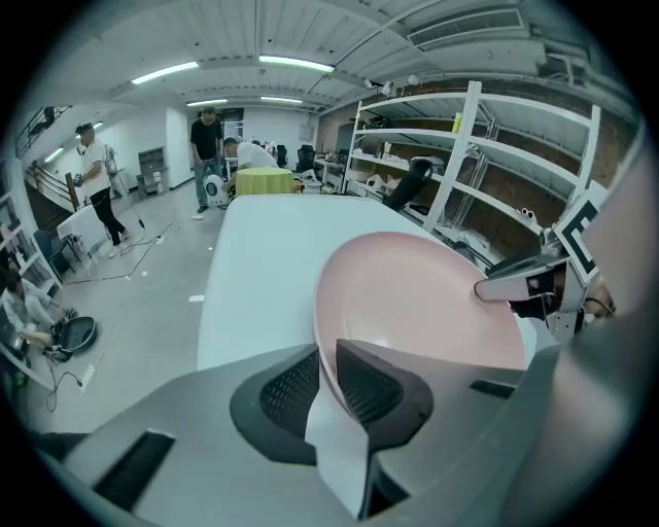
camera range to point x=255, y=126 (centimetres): 431
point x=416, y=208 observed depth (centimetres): 156
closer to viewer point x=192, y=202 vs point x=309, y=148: point x=192, y=202
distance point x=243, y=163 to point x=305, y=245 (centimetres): 207
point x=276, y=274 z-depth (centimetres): 24
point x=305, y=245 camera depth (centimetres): 31
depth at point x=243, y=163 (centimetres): 161
